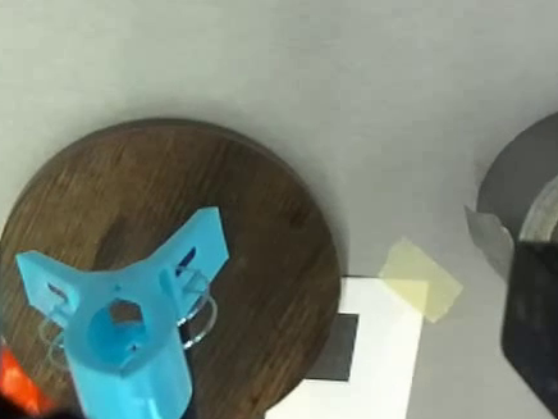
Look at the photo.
1. What's the length of the vector from the near-upright blue peg at pixel <133, 373> to the surface at <45, 132>?
Roughly 20.9 centimeters in a straight line.
2. Ranking the near-upright blue peg at pixel <133, 373> and the surface at <45, 132> by distance from the camera, which comes out farther?
The surface at <45, 132> is deeper.
3. I want to know how far the surface at <145, 136> is from the camera.
It's roughly 43.1 centimeters from the lens.
4. depth from camera for the surface at <58, 155>
Approximately 43.4 centimeters.
5. Could you figure out which of the surface at <187, 13> and the surface at <135, 327> is farther away?
the surface at <187, 13>
6. Camera-to-surface at <108, 26> range?
Estimated at 41.7 centimeters.
7. How far back from the lens is the surface at <401, 80>?
44.8 centimeters.
